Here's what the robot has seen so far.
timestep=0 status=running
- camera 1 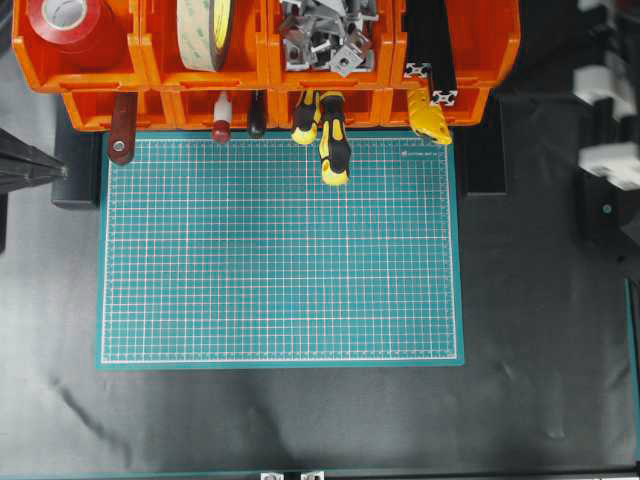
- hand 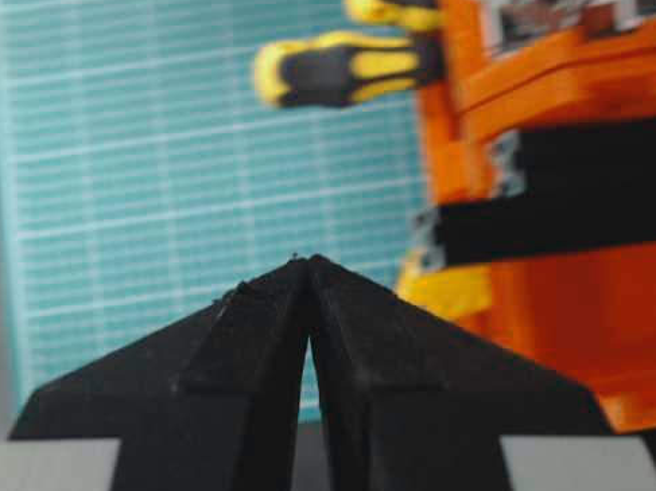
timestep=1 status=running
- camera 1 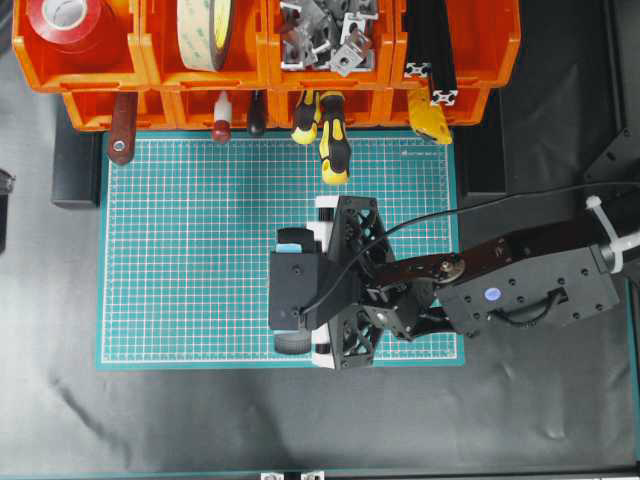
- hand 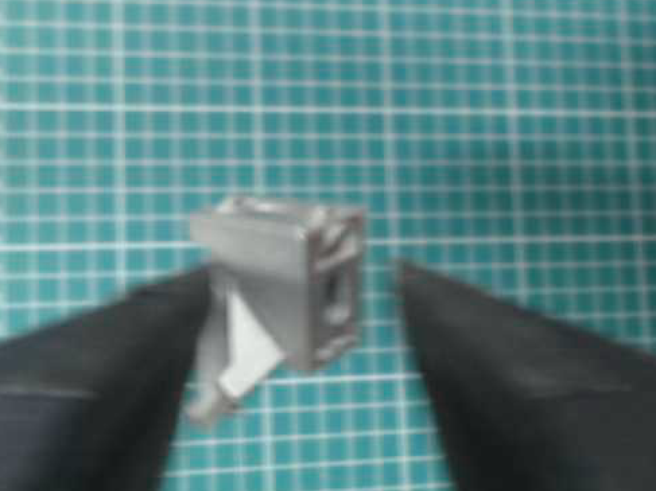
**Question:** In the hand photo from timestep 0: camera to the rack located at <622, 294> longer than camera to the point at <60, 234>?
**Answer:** No.

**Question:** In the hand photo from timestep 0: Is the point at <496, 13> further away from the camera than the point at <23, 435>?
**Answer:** Yes.

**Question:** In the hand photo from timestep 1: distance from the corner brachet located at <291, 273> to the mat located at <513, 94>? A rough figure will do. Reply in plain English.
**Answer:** 215 mm or so.

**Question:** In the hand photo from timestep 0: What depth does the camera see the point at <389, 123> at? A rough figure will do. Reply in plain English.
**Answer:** I'd estimate 534 mm.

